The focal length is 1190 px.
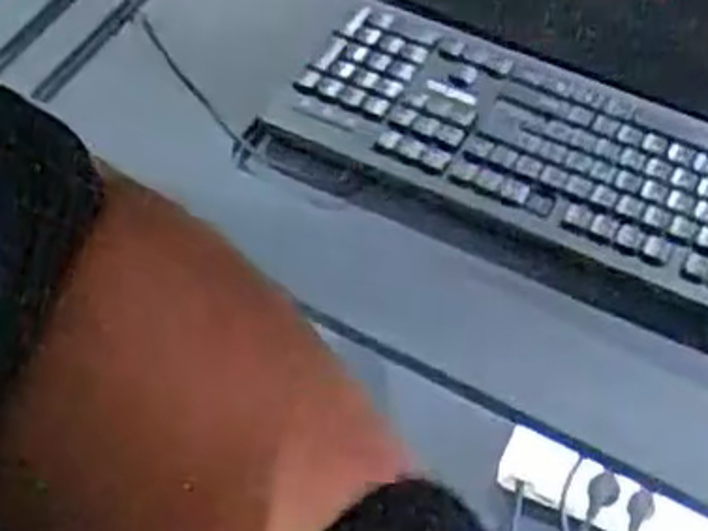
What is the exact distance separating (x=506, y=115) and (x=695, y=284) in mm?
171

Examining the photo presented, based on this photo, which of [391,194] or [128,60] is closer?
[391,194]

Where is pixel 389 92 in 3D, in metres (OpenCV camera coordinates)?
(0.025, -0.121, 0.830)

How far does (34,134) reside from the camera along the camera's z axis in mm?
339

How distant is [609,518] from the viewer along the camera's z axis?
1161 millimetres

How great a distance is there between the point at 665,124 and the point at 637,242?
0.268 ft

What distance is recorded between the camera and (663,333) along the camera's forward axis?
2.365ft

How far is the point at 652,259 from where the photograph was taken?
2.408 feet

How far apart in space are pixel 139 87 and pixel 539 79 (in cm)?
33.5

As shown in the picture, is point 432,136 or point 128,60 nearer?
point 432,136

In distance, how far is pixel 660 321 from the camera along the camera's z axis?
28.46 inches

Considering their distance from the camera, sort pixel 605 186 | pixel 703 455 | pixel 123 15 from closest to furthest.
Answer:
pixel 703 455
pixel 605 186
pixel 123 15

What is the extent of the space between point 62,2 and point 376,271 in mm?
425

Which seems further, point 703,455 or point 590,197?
point 590,197

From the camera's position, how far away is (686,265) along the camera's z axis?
0.727m

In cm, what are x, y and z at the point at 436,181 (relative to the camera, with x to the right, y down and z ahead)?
(5.5, -5.6, 78.5)

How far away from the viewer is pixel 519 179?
30.57 inches

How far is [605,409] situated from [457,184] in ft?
0.583

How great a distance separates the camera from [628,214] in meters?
0.750

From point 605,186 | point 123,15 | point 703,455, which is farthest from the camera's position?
point 123,15

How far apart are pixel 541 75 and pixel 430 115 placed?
81 millimetres

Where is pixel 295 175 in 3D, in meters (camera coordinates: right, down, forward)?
(-0.040, -0.063, 0.834)

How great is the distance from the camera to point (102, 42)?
3.206ft
